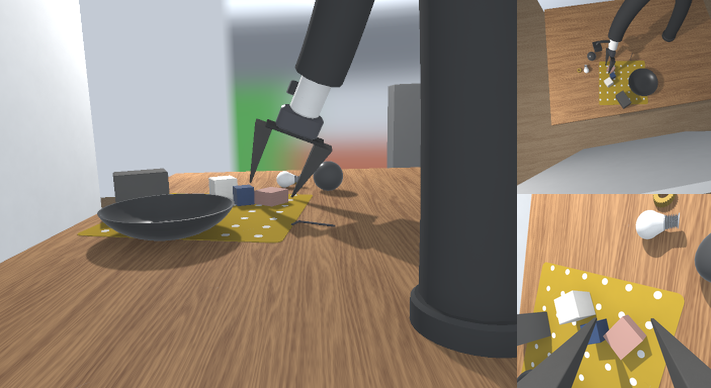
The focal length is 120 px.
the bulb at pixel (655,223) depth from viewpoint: 142 mm
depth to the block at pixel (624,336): 154 mm
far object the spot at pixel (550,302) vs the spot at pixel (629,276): the spot at pixel (550,302)
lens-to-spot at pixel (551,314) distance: 255 mm
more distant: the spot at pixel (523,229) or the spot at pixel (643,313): the spot at pixel (523,229)
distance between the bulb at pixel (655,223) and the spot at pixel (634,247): 45 mm
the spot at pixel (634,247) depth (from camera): 181 mm
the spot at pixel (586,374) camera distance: 205 mm
